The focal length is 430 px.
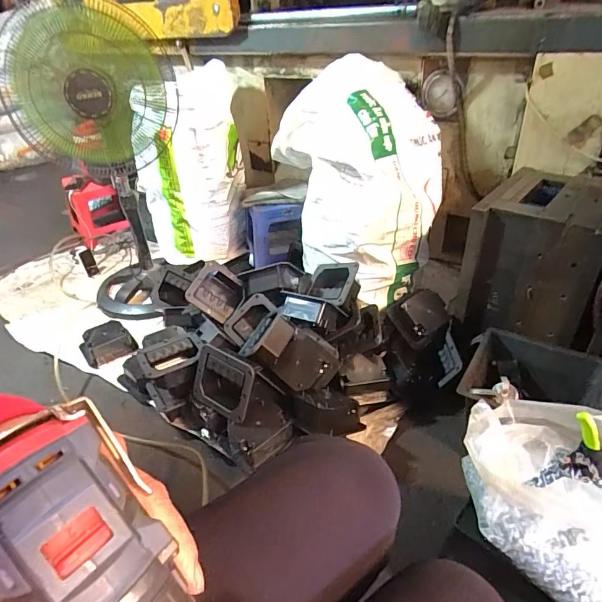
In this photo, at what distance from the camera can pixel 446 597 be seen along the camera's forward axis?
32.9 centimetres

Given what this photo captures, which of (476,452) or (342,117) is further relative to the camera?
(342,117)

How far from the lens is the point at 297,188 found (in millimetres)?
1679

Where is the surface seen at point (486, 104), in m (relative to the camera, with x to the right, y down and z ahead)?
(0.569, -0.606, 1.312)

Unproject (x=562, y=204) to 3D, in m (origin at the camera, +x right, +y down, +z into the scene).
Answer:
(0.617, -0.228, 1.006)

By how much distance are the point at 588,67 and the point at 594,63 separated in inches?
0.59

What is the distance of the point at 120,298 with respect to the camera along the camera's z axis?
154.8 centimetres

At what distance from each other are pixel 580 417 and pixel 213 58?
71.68 inches

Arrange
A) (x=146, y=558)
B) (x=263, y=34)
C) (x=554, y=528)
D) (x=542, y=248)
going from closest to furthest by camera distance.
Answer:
(x=146, y=558), (x=554, y=528), (x=542, y=248), (x=263, y=34)

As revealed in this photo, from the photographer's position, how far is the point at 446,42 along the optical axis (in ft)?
4.057

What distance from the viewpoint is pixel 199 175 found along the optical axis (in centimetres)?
160.2

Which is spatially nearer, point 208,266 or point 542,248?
point 542,248

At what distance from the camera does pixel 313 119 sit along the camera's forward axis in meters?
1.234

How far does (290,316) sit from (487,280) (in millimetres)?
524

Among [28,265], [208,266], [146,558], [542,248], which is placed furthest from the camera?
[28,265]

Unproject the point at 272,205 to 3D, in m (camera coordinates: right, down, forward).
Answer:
(-0.105, -0.356, 1.591)

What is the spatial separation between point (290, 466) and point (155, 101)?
1.395 metres

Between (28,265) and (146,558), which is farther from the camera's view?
(28,265)

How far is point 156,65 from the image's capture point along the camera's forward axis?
1728mm

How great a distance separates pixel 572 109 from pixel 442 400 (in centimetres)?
83.6

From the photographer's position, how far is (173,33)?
1871 millimetres

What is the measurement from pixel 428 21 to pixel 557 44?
14.18 inches

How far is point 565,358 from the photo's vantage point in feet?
3.017
